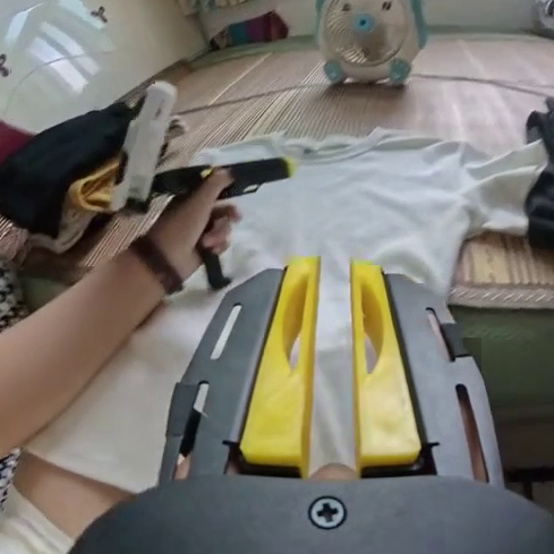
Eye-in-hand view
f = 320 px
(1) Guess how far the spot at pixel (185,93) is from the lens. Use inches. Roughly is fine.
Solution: 46 inches
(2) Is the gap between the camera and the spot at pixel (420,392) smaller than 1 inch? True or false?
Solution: False
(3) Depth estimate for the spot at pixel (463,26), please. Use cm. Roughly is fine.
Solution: 111 centimetres
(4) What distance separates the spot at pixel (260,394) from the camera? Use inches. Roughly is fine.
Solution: 3 inches
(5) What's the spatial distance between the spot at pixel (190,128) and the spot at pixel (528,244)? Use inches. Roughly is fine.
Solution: 34 inches
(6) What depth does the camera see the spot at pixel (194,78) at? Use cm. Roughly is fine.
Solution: 134 centimetres
